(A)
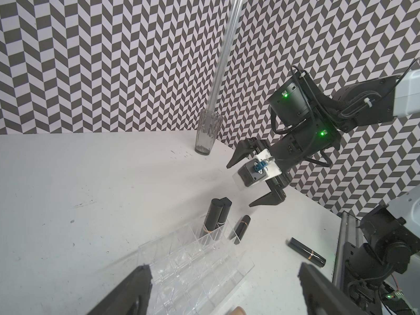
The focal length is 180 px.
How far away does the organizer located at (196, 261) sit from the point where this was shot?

28.4 cm

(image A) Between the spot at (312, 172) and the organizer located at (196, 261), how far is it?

56.7 cm

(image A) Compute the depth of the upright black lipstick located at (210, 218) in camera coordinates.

30.7 cm

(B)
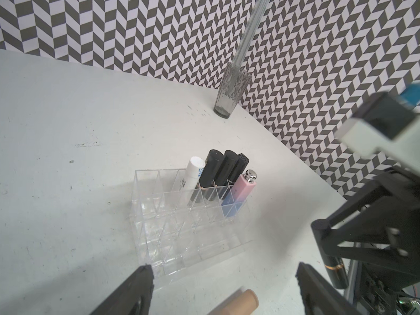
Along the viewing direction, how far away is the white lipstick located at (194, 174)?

21.7 cm

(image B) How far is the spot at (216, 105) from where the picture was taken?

59.9 cm

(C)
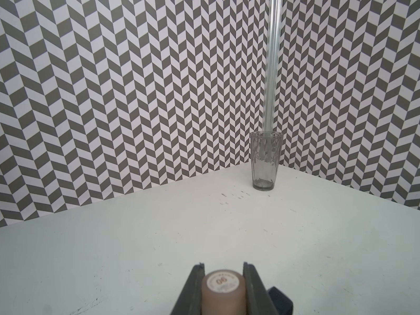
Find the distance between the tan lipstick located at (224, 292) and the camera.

6.8 cm

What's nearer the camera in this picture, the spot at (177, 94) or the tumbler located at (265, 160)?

the tumbler located at (265, 160)

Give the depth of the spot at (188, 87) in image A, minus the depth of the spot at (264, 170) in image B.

30.9 cm

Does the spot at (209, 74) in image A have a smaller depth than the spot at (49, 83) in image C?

no

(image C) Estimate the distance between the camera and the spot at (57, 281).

24.1 cm

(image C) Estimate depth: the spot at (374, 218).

32.9 cm

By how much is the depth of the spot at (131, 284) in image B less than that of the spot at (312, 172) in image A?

58.3 cm

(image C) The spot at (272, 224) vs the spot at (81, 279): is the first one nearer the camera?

no

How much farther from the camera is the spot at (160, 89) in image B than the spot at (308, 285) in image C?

36.7 cm

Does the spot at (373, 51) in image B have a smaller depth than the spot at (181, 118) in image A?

yes

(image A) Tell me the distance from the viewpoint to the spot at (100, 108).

57.2 cm

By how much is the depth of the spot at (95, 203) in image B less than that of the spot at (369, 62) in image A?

29.2 cm

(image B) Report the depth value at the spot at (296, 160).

61.6 cm

